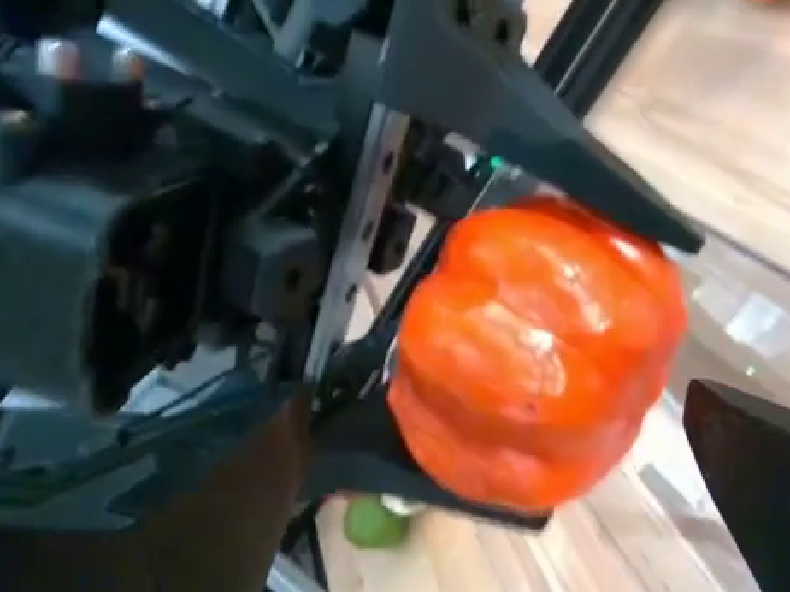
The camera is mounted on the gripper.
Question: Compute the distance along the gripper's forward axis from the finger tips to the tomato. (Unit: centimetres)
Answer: 0.9 centimetres

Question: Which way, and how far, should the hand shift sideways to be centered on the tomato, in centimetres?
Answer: right 0.7 centimetres

